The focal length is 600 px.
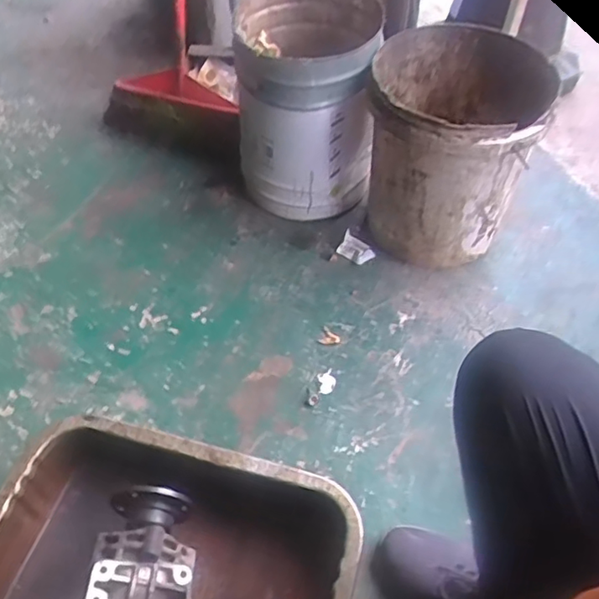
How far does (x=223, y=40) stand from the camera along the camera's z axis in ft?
4.381

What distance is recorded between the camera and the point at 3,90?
1411 mm

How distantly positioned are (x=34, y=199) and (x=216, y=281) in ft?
1.441

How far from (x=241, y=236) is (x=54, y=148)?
49.0 centimetres

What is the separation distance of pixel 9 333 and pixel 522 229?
37.58 inches

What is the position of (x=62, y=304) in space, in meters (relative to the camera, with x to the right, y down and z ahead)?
(-0.411, 0.009, 1.040)

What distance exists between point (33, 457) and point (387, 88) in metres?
0.820

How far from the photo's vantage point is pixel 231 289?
1.065 meters

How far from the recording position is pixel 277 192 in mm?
1107

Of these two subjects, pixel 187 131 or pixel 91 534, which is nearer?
pixel 91 534

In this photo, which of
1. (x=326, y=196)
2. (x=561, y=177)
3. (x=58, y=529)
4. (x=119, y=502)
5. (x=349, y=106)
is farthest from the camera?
(x=561, y=177)

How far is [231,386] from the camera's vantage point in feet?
3.090

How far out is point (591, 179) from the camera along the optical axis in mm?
1408

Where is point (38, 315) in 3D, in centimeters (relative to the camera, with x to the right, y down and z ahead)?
(-44.7, 2.8, 102.7)

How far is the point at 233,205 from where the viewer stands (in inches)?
46.81

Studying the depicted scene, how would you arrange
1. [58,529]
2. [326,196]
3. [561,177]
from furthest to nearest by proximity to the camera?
[561,177] > [326,196] > [58,529]

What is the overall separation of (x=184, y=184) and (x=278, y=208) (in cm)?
22.1

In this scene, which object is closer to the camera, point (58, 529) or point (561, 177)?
point (58, 529)

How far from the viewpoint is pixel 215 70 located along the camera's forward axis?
1361mm

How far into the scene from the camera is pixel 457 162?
88.6 centimetres

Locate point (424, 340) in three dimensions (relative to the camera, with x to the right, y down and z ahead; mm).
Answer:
(208, 67, 995)

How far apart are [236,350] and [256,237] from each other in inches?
10.05

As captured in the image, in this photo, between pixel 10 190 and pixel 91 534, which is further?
pixel 10 190
